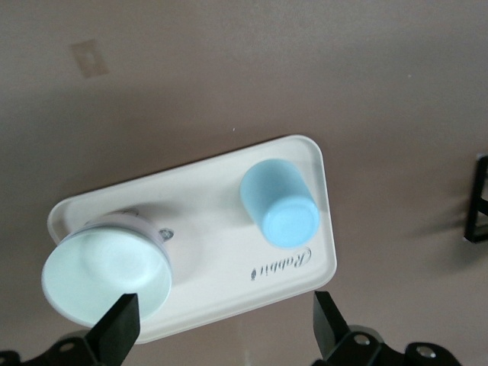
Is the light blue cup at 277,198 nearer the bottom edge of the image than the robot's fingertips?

No.

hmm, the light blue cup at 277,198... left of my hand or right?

Going by the photo, right.

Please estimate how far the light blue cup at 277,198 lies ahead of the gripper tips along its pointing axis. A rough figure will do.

Around 4 in forward.

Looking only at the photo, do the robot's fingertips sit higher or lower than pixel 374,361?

The robot's fingertips are higher in the photo.

